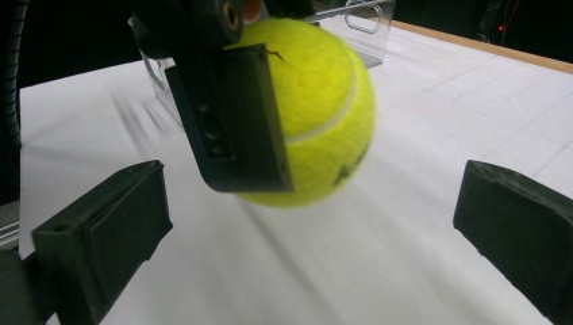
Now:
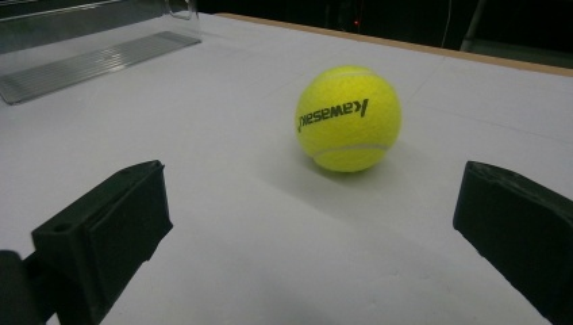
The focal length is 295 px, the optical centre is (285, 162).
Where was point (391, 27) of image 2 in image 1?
[555, 39]
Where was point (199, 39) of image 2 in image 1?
[380, 60]
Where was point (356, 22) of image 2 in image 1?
[500, 28]
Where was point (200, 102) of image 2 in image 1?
[425, 174]
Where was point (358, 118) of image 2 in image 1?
out of view
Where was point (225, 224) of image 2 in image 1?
out of view
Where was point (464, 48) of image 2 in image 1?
out of view
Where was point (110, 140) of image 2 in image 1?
[320, 226]
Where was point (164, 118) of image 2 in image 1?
[383, 197]
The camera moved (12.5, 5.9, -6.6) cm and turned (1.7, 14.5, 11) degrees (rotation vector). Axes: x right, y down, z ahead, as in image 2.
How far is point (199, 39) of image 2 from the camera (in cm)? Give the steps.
Same point in image 1: (380, 60)
Lens distortion: small
Without the rotation = (380, 60) rotated by (-1.7, -14.5, -11) degrees = (283, 65)
Disparity in x = 283 - 199 = 84 px
Pixels from centre = 283 - 285 = -2 px
Depth = (focal length * move right - pixels from centre * move ahead) / disparity = (295 * 12.5 - (-2) * (-6.6)) / 84 = (3687.5 - 13.2) / 84 = 3674.3 / 84 = 43.7 cm
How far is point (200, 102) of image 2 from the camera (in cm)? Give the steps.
Same point in image 1: (425, 174)
Lens distortion: small
Without the rotation = (425, 174) rotated by (-1.7, -14.5, -11) degrees = (343, 163)
Disparity in x = 343 - 200 = 143 px
Pixels from centre = 343 - 285 = 58 px
Depth = (focal length * move right - pixels from centre * move ahead) / disparity = (295 * 12.5 - 58 * (-6.6)) / 143 = (3687.5 - (-382.8)) / 143 = 4070.3 / 143 = 28.5 cm
